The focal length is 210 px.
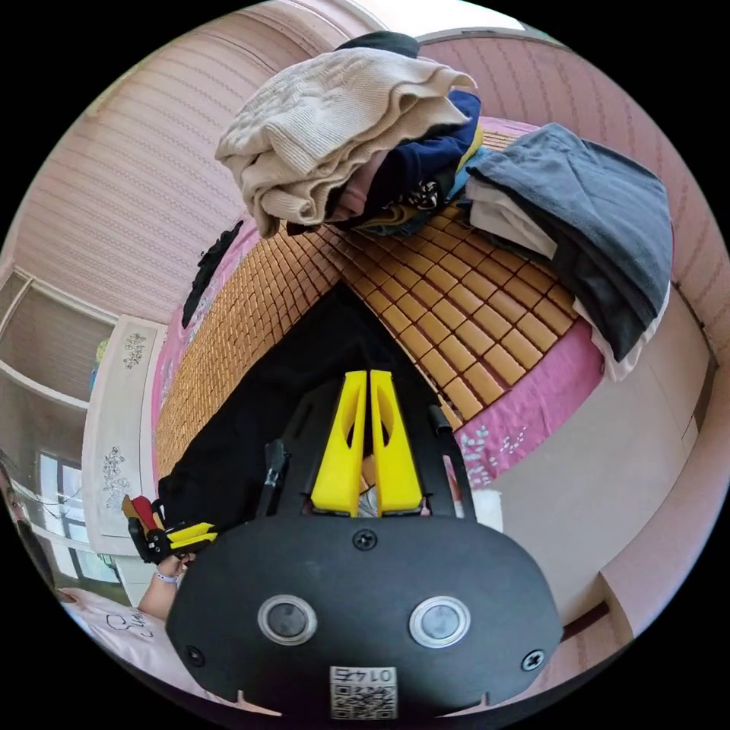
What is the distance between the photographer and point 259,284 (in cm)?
55.1

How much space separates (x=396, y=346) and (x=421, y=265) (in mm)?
128

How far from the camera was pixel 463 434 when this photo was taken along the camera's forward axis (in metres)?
0.206

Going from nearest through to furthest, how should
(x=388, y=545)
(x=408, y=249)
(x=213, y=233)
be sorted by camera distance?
1. (x=388, y=545)
2. (x=408, y=249)
3. (x=213, y=233)

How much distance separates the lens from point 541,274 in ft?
0.615

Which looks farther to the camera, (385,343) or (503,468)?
(385,343)

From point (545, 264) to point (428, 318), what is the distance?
0.551 feet

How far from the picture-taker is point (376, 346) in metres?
0.282

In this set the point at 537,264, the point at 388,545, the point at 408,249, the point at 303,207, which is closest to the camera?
the point at 388,545

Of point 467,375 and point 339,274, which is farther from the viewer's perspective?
point 339,274

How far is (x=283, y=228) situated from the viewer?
600 millimetres

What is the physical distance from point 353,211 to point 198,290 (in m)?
1.365

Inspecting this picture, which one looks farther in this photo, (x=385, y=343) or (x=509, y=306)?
(x=385, y=343)

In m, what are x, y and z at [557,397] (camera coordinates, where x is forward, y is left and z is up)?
(0.172, -0.204, -0.027)

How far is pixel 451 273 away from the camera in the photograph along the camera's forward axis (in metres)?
0.253

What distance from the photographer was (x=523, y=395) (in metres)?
0.184

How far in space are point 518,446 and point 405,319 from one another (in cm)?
20.8

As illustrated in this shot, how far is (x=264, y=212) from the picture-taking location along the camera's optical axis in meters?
0.204

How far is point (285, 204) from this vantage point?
15.5cm

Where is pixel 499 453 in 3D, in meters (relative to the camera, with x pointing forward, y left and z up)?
(0.197, -0.146, -0.089)

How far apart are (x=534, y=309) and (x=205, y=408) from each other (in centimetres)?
81.7

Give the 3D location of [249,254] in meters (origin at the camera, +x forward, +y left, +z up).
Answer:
(0.712, 0.471, 0.477)

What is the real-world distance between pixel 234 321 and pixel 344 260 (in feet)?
1.399
